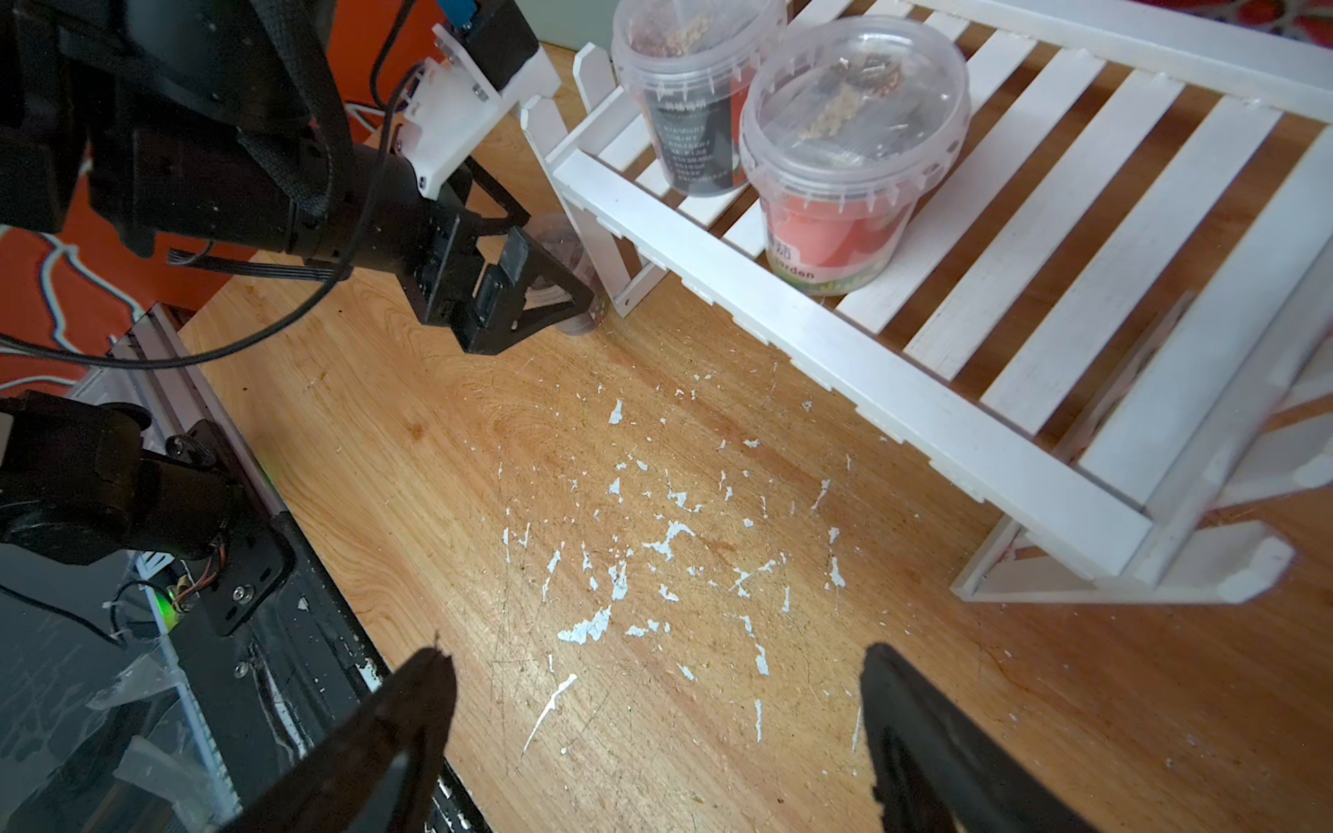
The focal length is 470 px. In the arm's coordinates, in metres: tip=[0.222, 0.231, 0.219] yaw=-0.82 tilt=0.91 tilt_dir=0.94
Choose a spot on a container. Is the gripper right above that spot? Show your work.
Container: at (858, 108)
Where the gripper would land: (734, 646)
Gap right in the image ≈ 0.065 m
Gap up in the image ≈ 0.154 m
Image right, in the arm's axes = (cos(yaw), sin(yaw)) = (cos(-0.82), sin(-0.82)) = (0.682, -0.731)
Image up, in the arm's axes = (-sin(yaw), cos(yaw)) = (0.731, 0.682)
Move = gap right * image right + gap up * image up = 0.065 * (0.682, -0.731) + 0.154 * (0.731, 0.682) = (0.157, 0.058) m
New position = tip + move = (0.222, 0.231) + (0.157, 0.058) = (0.379, 0.289) m
Length of the move = sqrt(0.157^2 + 0.058^2) = 0.167 m
Lined up (within 0.02 m)? 0.167 >= 0.02, so no
